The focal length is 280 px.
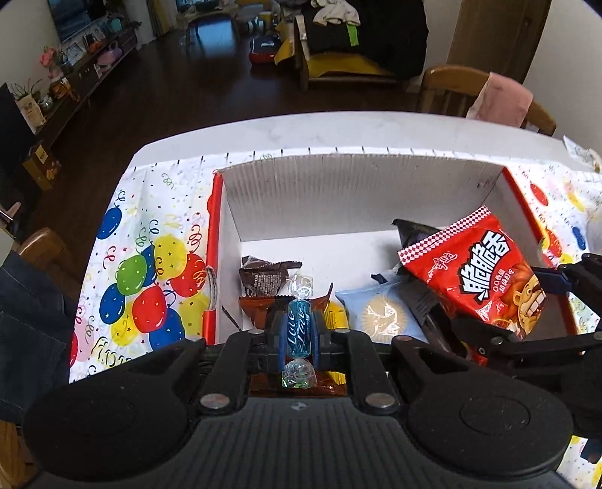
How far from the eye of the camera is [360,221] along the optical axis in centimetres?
29.3

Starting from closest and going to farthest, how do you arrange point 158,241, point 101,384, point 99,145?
point 101,384
point 158,241
point 99,145

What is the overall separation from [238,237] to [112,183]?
1569mm

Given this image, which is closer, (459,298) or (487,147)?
(459,298)

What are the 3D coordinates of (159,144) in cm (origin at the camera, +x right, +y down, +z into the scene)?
(-23.2, -17.8, 40.8)

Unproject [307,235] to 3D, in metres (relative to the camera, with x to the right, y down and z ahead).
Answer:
(0.011, -0.016, 0.307)

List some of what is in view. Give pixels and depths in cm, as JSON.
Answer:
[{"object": "brown wrapper", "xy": [265, 278], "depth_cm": 24.5}, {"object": "light blue biscuit pack", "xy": [380, 314], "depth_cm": 20.6}, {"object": "red-edged white cardboard box", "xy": [339, 196], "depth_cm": 25.8}, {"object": "balloon tablecloth", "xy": [143, 271], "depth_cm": 29.0}, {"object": "blue twist-wrapped candy", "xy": [299, 331], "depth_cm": 13.6}]

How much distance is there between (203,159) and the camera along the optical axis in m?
0.379

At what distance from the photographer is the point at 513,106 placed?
1.765 ft

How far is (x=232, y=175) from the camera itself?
0.223 metres

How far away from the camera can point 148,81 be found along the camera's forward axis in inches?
82.58

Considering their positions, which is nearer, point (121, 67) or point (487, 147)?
point (487, 147)

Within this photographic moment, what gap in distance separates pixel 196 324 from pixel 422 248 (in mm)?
216

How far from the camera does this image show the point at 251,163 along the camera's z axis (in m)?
0.219

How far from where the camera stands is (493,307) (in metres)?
0.150

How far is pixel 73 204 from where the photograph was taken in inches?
52.28

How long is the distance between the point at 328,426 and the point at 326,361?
4.7cm

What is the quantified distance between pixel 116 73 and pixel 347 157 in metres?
3.752
